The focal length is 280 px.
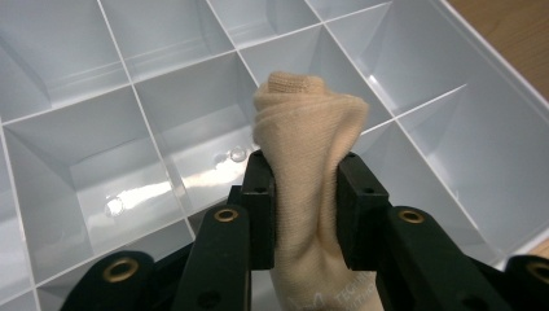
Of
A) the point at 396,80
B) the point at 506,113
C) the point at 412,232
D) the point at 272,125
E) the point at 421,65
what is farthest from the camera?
the point at 396,80

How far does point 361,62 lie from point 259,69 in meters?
0.101

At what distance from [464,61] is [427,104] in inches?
1.46

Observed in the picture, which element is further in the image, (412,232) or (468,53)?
(468,53)

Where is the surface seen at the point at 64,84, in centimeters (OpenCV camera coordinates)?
(-15.4, -5.2, 20.4)

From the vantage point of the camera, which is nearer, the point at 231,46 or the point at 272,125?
the point at 272,125

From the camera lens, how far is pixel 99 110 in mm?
153

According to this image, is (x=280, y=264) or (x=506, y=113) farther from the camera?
(x=506, y=113)

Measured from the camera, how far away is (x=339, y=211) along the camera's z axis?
8.7 centimetres

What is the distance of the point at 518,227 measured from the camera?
14.6 cm

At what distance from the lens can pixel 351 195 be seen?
78mm

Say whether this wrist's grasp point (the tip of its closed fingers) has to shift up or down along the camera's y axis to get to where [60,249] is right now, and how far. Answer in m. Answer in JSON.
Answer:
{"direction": "down", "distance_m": 0.038}

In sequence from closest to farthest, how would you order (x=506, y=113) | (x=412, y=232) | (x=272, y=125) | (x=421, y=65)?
(x=412, y=232)
(x=272, y=125)
(x=506, y=113)
(x=421, y=65)

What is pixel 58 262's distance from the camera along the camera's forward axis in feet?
0.421

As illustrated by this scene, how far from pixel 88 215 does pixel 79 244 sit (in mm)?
23

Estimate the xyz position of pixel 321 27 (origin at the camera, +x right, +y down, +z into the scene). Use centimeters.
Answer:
(3.1, -8.4, 18.3)

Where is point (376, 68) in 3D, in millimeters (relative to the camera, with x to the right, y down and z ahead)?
(85, -73, 234)

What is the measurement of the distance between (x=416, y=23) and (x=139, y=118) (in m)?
0.193

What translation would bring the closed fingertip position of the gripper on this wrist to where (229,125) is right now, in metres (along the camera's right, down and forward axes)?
(-0.042, -0.030, 0.093)

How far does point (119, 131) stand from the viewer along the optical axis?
177mm

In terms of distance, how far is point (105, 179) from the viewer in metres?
0.181

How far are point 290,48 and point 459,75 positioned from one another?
0.108 metres

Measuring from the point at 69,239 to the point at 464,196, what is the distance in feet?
0.811

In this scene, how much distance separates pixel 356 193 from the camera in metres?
0.074

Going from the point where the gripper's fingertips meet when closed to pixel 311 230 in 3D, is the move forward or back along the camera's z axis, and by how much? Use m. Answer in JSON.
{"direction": "back", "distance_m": 0.024}

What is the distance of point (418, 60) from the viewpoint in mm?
197

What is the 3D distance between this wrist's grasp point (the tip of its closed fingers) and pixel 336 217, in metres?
0.027
